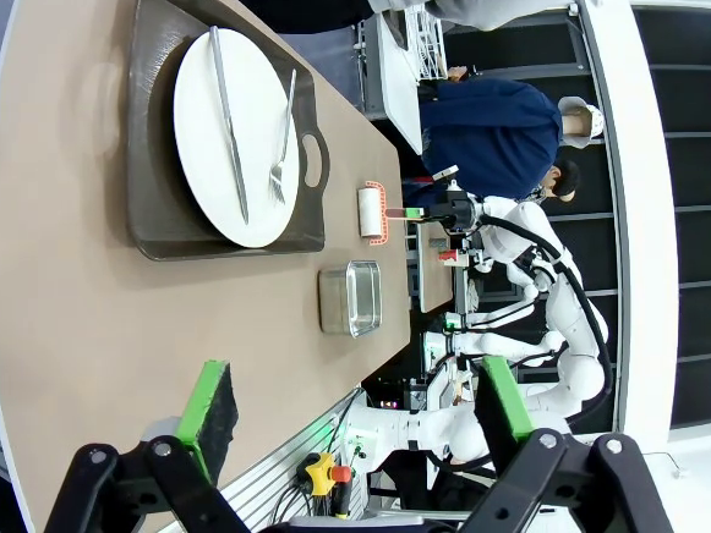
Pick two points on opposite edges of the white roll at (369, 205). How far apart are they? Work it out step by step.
Physical span: about 10.4 cm
Edge pixels: (368, 187), (372, 236)
Span in the image = sqrt((372 - 368)^2 + (236 - 187)^2) = 49 px
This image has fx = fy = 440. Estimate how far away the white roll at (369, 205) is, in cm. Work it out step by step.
Depth = focal length * physical span / span in the image = 440 * 10.4 / 49 = 93.4 cm
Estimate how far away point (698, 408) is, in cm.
317.8
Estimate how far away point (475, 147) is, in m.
1.951
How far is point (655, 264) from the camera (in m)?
3.391
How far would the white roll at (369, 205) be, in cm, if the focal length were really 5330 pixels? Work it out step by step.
Depth = focal length * physical span / span in the image = 5330 * 10.4 / 49 = 1131.3 cm
